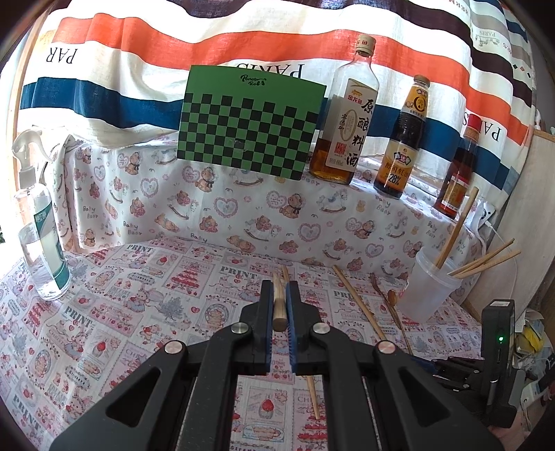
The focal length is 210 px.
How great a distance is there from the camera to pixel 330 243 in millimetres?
343

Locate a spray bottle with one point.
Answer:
[38, 236]

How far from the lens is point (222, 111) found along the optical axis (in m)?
0.226

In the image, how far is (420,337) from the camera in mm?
248

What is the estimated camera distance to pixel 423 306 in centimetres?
26.4

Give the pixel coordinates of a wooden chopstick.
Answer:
(279, 305)

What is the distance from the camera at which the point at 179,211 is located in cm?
31.7

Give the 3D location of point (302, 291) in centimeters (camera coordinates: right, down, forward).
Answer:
(3.9, 8.8, 30.4)

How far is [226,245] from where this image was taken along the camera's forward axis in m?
0.344

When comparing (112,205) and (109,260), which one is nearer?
(109,260)

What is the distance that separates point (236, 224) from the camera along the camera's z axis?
32.2 cm

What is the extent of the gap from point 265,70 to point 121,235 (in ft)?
1.299

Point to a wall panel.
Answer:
(520, 222)

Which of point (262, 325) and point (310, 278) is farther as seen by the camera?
point (310, 278)

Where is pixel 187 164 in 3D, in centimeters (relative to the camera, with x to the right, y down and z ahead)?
(-13.1, -9.8, 28.1)

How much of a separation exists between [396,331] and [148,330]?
33.0cm

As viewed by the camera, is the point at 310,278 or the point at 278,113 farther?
the point at 310,278

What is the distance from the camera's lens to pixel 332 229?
1.098ft

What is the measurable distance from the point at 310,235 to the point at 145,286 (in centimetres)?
25.4

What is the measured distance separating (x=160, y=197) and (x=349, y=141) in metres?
0.300

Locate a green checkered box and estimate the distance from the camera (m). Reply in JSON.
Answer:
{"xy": [250, 121], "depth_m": 0.234}
